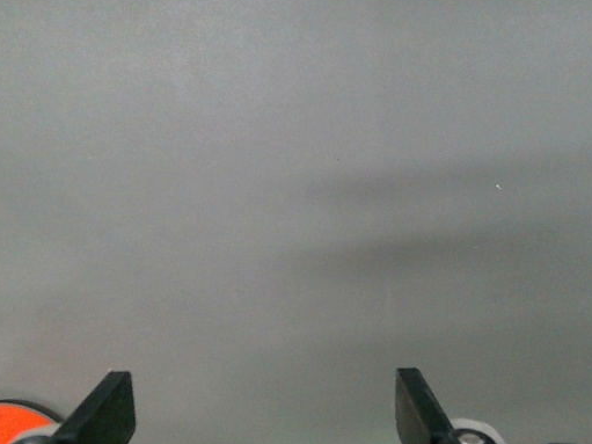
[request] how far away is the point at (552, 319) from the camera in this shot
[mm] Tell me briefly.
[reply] Looks like 576 mm.
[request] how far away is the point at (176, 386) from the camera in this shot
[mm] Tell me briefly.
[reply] Looks like 609 mm.
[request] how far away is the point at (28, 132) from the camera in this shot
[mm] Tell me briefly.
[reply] Looks like 513 mm.
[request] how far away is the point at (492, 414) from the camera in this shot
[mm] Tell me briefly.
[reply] Looks like 618 mm.
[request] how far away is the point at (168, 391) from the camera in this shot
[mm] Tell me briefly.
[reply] Looks like 611 mm.
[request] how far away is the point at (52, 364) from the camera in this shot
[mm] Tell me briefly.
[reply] Looks like 600 mm.
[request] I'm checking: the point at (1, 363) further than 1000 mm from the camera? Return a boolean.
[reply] False
